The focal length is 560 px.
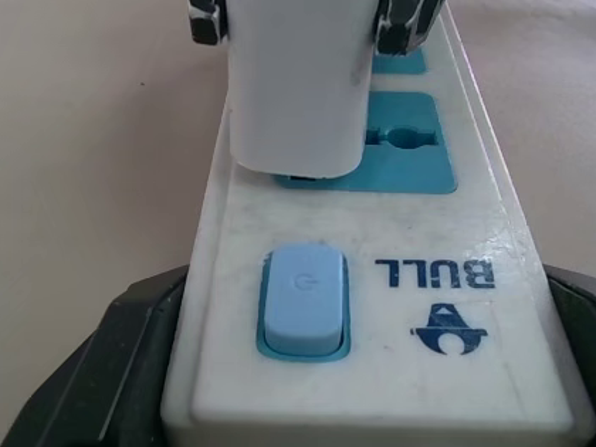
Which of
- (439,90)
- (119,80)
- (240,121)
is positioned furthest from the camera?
(119,80)

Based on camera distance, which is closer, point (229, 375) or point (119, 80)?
point (229, 375)

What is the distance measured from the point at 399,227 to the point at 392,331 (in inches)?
0.81

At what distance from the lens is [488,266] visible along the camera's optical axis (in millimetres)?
87

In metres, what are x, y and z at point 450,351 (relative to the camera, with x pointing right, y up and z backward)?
(0.021, -0.017, -0.075)

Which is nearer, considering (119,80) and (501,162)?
(501,162)

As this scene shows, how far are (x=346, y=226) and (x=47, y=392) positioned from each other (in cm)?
5.0

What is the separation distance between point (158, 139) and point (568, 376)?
0.388 feet

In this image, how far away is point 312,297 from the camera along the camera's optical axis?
7.8 cm

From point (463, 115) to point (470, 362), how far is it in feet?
0.199

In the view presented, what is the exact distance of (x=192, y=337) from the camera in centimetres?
7.8

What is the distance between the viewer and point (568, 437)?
0.224 feet

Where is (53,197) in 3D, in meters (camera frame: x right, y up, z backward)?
(-0.060, 0.006, -0.137)

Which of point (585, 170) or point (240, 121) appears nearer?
point (240, 121)

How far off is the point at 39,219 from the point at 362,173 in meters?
0.079

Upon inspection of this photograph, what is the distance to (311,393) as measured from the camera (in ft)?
0.233

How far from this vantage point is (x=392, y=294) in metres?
0.083

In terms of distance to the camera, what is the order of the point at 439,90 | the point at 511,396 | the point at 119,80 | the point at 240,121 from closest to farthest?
the point at 511,396 → the point at 240,121 → the point at 439,90 → the point at 119,80

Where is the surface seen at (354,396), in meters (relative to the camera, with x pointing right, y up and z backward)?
(0.007, -0.022, -0.071)

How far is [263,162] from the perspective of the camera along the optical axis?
94 mm

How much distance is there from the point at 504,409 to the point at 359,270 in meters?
0.029

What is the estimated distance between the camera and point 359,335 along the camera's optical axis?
0.255ft

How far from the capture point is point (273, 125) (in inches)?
3.49
